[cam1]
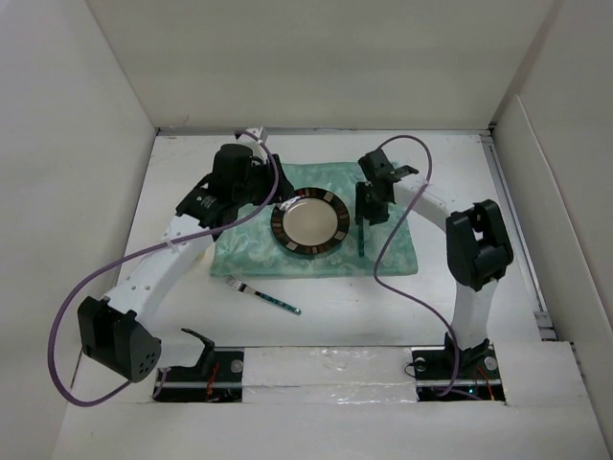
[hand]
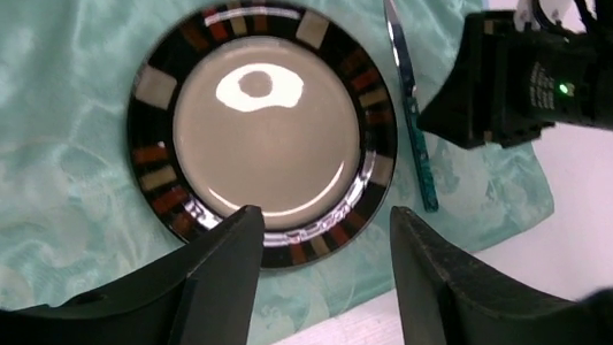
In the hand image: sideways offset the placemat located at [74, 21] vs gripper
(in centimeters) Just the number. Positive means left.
19
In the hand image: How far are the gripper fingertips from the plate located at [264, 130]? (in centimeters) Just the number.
24
